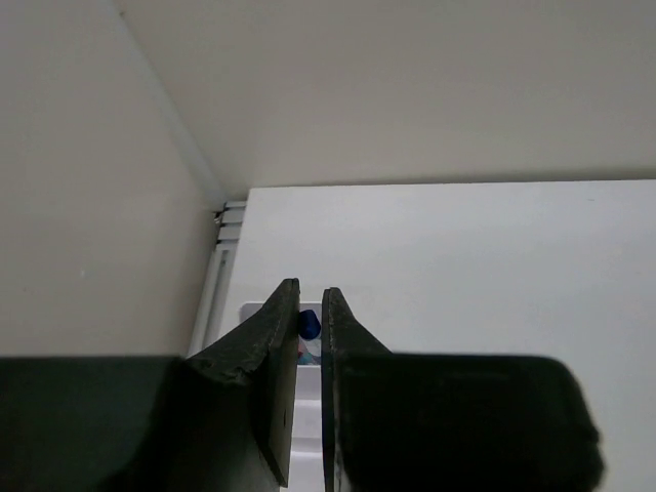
[request] Guess how far the point at <190, 319> is from the lens.
A) 24 centimeters B) 53 centimeters C) 11 centimeters
[reply] B
[request] From the camera's point of view, which is nearer: the point at <264, 69> or the point at <478, 237>?
A) the point at <478, 237> B) the point at <264, 69>
[reply] B
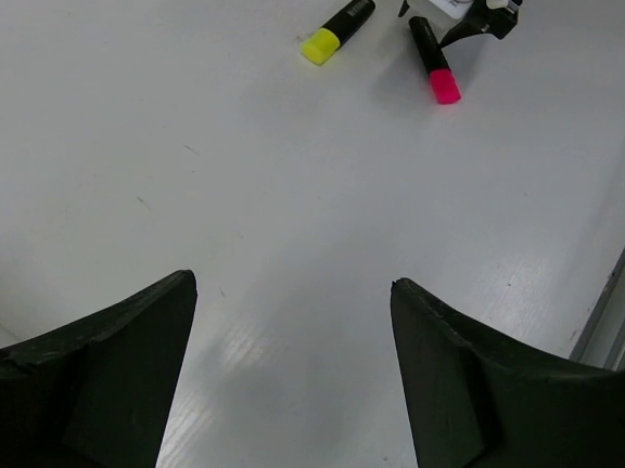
[request] Guess how far the point at <335, 54> is from the lens.
A) 26 centimeters B) 44 centimeters C) 9 centimeters D) 15 centimeters
[reply] B
